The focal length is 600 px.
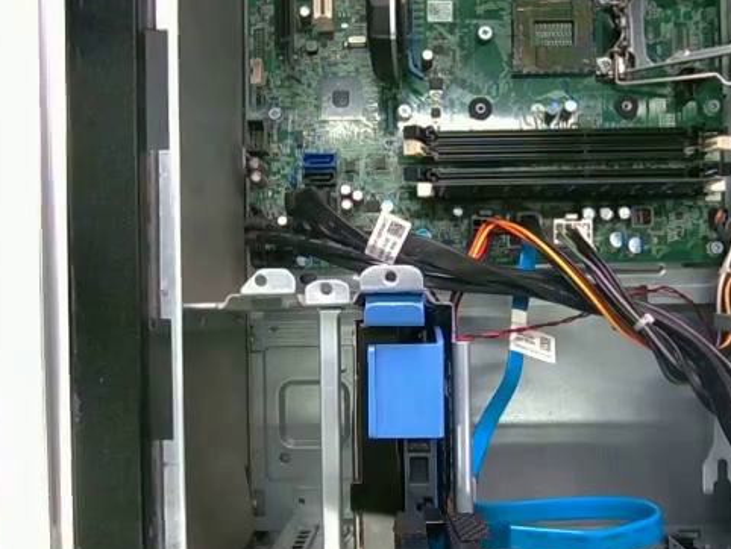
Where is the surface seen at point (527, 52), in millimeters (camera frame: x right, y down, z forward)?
(83, -114, 311)

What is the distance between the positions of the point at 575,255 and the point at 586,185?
0.134 ft

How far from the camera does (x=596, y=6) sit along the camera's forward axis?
1.016 ft

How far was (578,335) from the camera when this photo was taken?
0.319 m

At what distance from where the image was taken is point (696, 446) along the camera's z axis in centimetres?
30.8

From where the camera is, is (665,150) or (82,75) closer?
(82,75)

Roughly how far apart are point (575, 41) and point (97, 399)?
0.279 meters

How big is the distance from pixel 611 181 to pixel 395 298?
0.553ft

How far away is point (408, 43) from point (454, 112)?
4.1cm

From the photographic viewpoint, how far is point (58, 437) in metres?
0.337

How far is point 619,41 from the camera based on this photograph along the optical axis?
0.306m

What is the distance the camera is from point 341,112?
0.317m

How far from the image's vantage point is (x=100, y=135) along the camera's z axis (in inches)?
6.25

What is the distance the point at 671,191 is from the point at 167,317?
9.84 inches

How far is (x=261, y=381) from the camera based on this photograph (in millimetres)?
323

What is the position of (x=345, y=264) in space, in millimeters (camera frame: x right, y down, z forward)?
(-8, -4, 258)

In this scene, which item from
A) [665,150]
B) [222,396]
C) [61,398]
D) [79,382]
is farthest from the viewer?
[61,398]

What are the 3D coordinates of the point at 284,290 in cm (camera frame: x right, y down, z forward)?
(-2.2, 0.5, 16.8)

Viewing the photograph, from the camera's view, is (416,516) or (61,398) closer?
(416,516)

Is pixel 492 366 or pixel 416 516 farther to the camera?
pixel 492 366

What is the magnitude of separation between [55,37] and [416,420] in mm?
317

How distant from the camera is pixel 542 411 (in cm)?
31.8

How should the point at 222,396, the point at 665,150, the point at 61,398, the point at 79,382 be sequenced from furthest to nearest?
the point at 61,398 → the point at 665,150 → the point at 222,396 → the point at 79,382
